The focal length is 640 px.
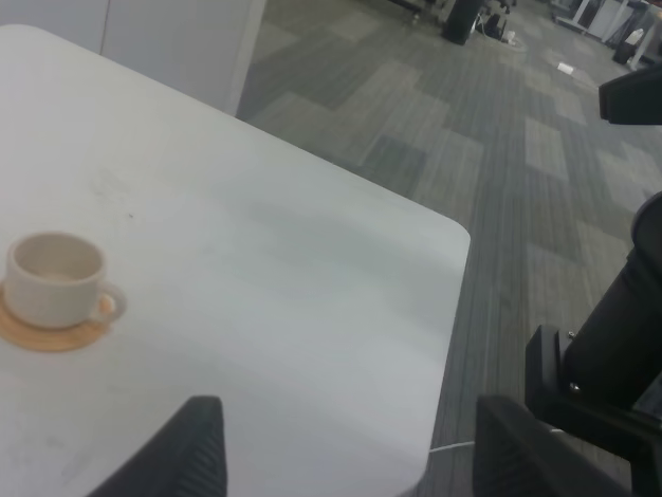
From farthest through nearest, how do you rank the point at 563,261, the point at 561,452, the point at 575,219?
the point at 575,219, the point at 563,261, the point at 561,452

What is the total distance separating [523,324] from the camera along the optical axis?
1.896 metres

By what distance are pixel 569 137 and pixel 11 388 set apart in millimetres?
3596

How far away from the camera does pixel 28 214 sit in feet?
1.601

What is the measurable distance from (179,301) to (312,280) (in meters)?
0.120

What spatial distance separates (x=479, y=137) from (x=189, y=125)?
2.567 meters

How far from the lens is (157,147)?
0.631 metres

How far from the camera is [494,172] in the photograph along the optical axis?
2.784 meters

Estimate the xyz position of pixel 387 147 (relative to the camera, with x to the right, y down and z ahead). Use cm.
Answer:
(23.1, -41.3, 263.0)

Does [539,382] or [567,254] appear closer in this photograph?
[539,382]

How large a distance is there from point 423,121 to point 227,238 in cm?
260.0

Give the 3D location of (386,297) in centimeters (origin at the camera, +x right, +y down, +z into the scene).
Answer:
(4.8, 4.2, 55.2)

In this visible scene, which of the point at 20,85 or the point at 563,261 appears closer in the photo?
the point at 20,85

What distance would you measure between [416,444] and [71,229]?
0.297m

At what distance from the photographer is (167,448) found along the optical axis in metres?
0.096

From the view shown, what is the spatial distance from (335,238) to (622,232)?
2.443 m

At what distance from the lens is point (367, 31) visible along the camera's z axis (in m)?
3.947

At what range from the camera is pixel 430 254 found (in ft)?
2.101

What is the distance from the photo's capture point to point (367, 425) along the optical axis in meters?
0.424

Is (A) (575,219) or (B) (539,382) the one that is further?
(A) (575,219)

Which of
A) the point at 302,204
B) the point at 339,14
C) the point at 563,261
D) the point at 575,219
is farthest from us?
the point at 339,14

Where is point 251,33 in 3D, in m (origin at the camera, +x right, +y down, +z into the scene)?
(-0.183, -0.493, 1.482)

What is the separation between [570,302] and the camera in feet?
6.844
